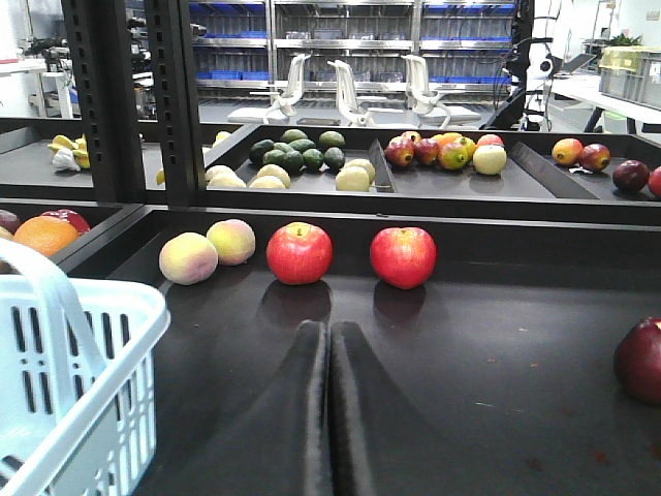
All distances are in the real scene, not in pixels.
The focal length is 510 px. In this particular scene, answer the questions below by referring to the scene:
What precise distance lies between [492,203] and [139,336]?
718mm

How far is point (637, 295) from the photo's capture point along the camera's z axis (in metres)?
0.749

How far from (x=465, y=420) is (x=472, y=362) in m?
0.101

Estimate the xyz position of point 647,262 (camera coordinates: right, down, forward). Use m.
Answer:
(0.513, 0.049, 0.824)

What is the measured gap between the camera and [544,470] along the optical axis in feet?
1.459

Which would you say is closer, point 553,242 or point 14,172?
point 553,242

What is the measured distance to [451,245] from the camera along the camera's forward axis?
0.846 metres

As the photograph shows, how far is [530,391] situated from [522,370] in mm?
37

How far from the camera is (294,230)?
75.1cm

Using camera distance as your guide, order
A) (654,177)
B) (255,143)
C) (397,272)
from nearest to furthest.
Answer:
(397,272)
(654,177)
(255,143)

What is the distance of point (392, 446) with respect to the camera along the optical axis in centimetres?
6.9

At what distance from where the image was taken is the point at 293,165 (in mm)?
1327

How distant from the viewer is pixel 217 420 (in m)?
0.502

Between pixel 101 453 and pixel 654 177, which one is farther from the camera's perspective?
pixel 654 177

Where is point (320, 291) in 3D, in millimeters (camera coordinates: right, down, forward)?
(-9, 88, 750)

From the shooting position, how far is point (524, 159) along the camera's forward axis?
145.4 centimetres

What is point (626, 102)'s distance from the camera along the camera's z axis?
226.4cm

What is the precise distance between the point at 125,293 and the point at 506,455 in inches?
14.25

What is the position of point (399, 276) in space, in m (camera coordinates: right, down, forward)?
(0.103, 0.064, 0.730)

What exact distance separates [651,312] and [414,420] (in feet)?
2.492

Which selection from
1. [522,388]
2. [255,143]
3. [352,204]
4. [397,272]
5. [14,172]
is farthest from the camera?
[255,143]

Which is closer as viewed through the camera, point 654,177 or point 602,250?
point 602,250

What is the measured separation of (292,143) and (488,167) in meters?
0.544
